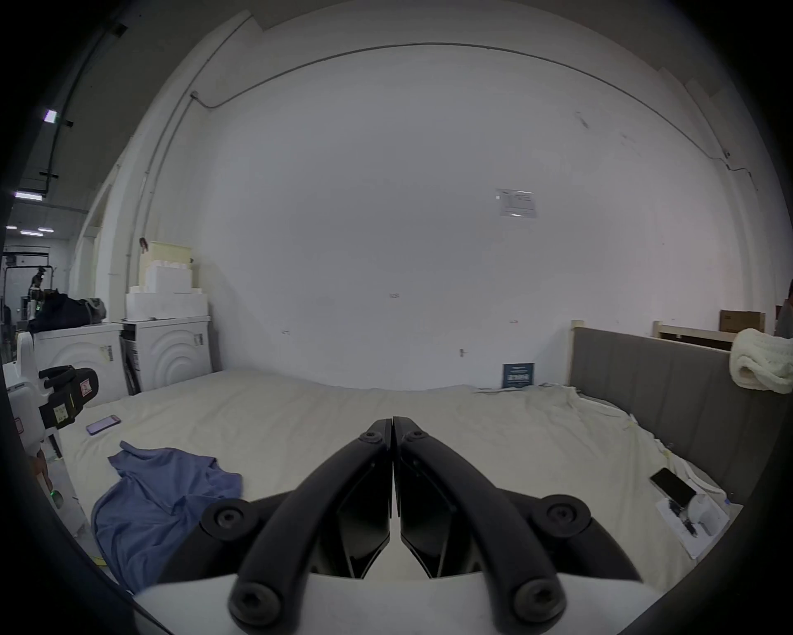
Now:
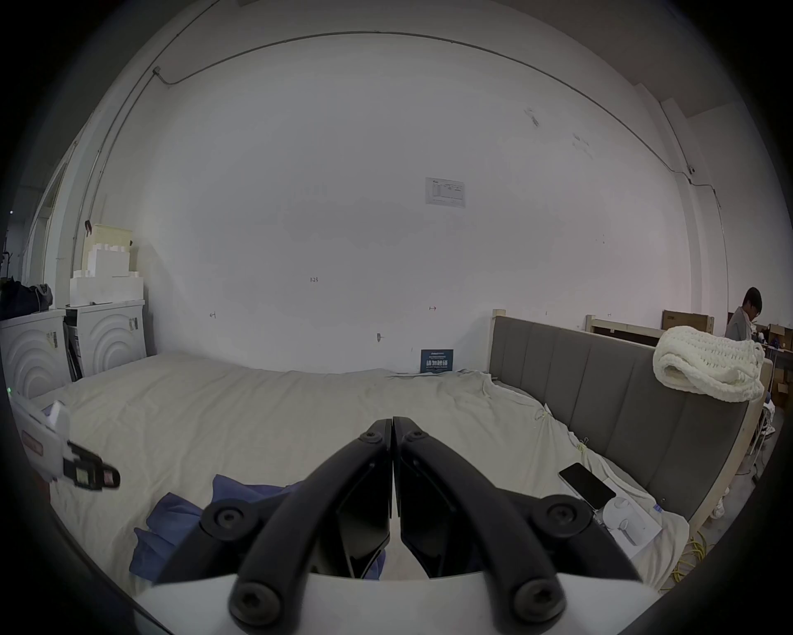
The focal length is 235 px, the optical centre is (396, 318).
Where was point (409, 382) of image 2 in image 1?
[496, 398]
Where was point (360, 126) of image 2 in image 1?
[424, 140]
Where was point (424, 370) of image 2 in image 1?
[506, 385]
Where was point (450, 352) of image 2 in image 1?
[531, 366]
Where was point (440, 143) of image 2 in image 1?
[504, 153]
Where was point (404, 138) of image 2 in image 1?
[470, 150]
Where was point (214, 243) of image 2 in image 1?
[285, 260]
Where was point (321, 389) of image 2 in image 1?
[409, 407]
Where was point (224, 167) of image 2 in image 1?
[288, 185]
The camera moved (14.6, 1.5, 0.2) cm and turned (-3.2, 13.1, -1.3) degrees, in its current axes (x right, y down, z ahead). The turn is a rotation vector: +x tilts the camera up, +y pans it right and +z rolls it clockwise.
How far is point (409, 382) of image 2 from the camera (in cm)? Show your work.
In image 1: (496, 398)
Lens distortion: too large to triangulate
Estimated depth ≈ 102.2 cm
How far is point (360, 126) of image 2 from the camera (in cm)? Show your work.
In image 1: (424, 140)
Lens distortion: too large to triangulate
Estimated depth ≈ 105.9 cm
